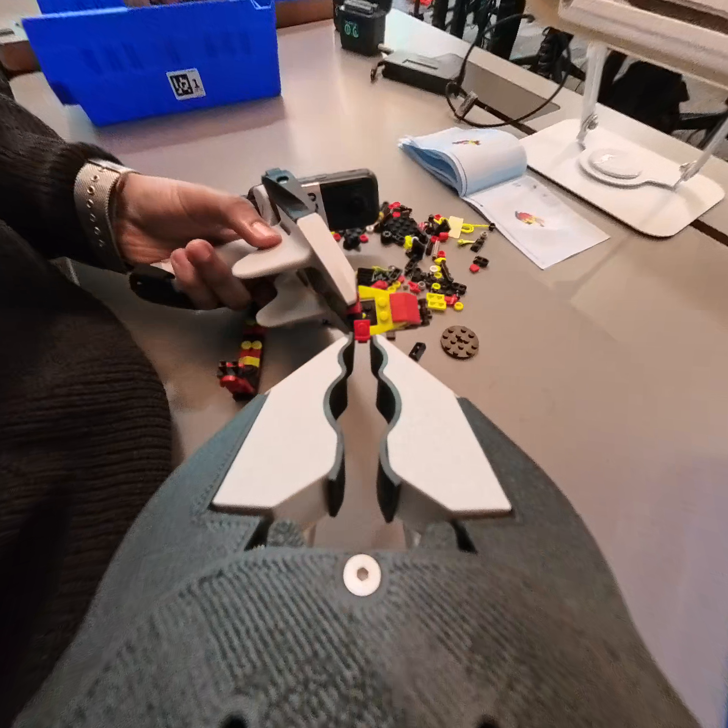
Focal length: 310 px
more remote of the surface at [402, 417] and the surface at [492, 338]: The surface at [492, 338]
depth to the surface at [187, 469]: 0.071 meters
the surface at [532, 350] depth estimate: 0.261 meters
sensor-to-surface at [655, 282] distance: 0.302 meters
lens-to-surface at [519, 465] distance: 0.073 meters
the surface at [191, 449] observed depth: 0.213 meters
